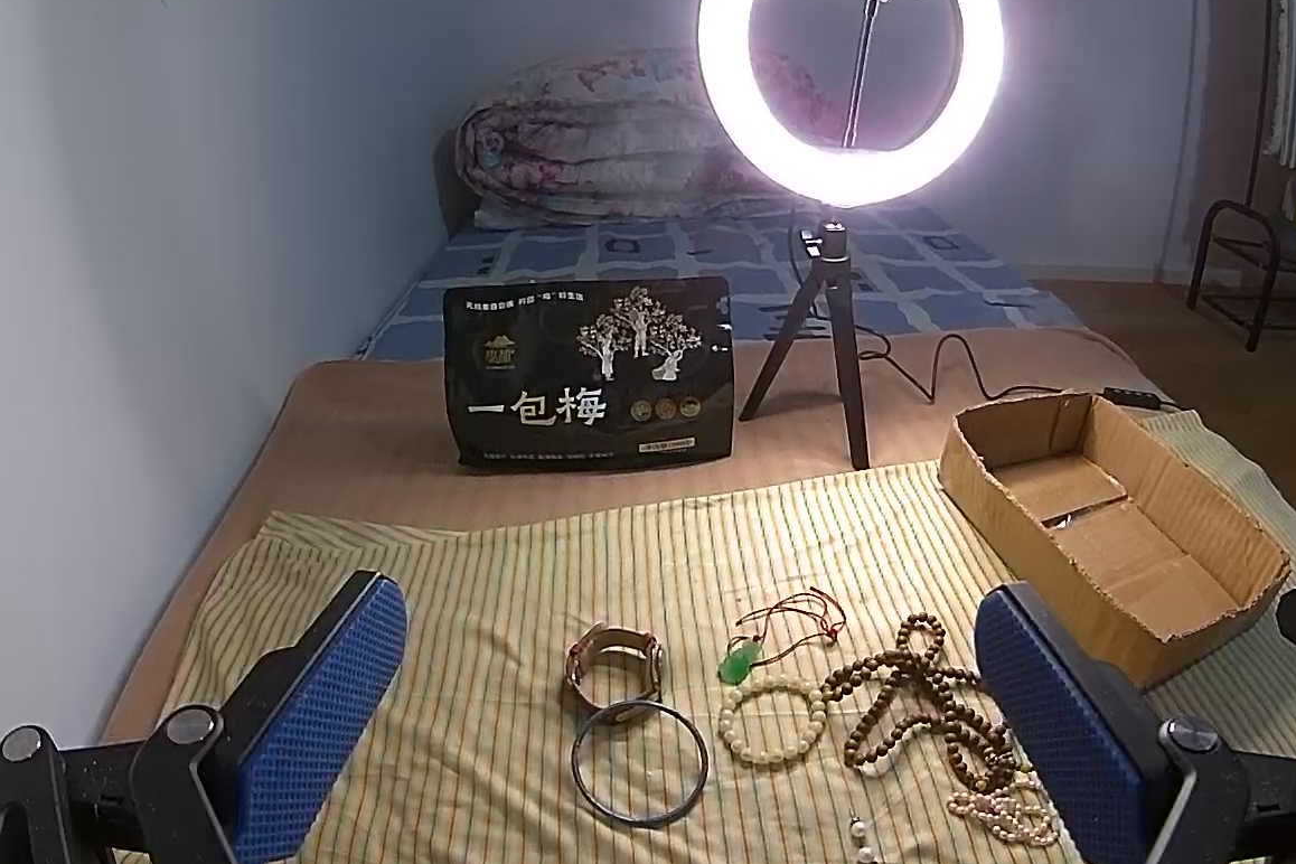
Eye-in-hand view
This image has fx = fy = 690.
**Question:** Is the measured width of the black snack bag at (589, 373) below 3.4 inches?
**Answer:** No.

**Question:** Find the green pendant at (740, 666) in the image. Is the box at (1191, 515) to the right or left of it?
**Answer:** right

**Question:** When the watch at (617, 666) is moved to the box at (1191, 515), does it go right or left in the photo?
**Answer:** right

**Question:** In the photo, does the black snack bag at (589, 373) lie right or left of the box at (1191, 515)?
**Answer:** left

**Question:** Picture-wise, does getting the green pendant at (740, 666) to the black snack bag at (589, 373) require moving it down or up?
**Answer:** up

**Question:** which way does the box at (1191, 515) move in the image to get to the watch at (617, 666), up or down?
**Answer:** down

